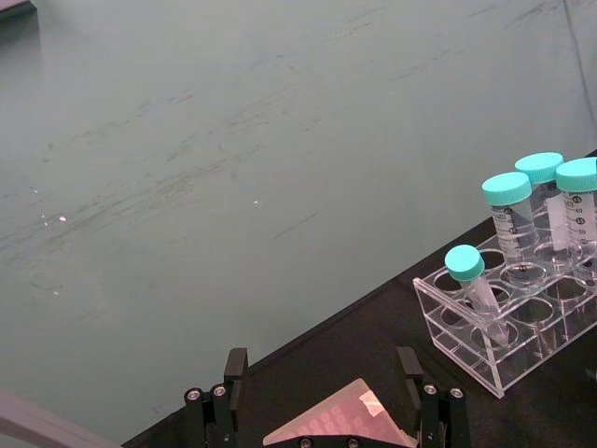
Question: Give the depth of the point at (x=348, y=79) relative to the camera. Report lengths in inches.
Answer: 30

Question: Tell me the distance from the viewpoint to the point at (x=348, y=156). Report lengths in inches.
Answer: 31

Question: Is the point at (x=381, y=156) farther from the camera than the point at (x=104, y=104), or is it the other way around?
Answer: point at (x=381, y=156)

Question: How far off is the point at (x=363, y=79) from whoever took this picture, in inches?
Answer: 30

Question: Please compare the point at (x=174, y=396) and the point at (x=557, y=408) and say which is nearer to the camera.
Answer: point at (x=557, y=408)

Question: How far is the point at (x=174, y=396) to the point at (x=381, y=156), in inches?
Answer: 27

